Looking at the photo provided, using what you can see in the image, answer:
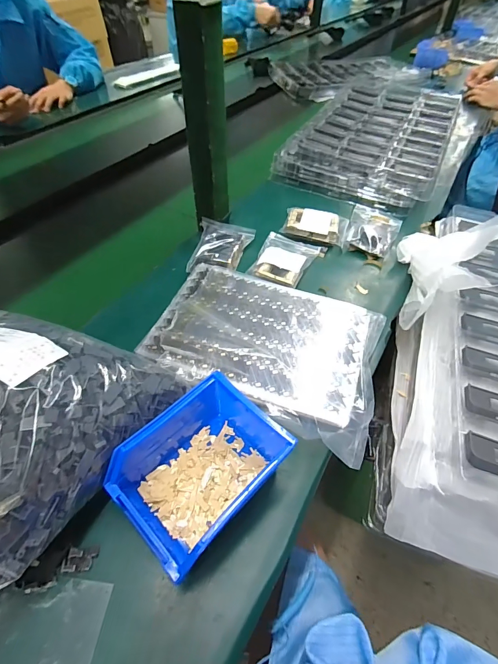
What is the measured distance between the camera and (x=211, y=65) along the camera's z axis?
0.429 meters

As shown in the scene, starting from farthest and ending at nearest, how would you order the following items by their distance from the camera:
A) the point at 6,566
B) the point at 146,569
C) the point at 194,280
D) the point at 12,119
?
the point at 12,119, the point at 194,280, the point at 146,569, the point at 6,566

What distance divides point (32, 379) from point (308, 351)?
291 mm

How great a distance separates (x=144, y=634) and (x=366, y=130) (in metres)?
0.949

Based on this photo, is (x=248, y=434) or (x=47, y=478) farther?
(x=248, y=434)

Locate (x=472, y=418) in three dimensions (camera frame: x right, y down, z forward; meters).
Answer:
(0.242, 0.093, 0.379)

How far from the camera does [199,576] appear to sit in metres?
0.298

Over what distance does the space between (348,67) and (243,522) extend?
5.497 feet

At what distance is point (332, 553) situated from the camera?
93.1cm

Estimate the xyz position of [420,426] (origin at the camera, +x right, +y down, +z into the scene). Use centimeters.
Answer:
(18.4, 10.1, 37.5)

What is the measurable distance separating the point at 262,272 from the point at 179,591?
38.8cm

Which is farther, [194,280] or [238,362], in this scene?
[194,280]

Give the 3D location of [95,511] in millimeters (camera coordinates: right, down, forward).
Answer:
(-138, 161, 315)

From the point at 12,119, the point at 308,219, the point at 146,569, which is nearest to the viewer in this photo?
the point at 146,569

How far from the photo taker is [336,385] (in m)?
0.401

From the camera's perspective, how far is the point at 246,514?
328mm

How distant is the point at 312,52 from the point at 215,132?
2.109 m

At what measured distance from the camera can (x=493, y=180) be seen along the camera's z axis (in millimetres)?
1244

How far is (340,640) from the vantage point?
251 millimetres

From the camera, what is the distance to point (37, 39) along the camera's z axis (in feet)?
3.770

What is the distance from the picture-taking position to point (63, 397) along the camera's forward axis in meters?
0.284

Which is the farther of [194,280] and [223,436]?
[194,280]

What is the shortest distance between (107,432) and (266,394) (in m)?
0.169
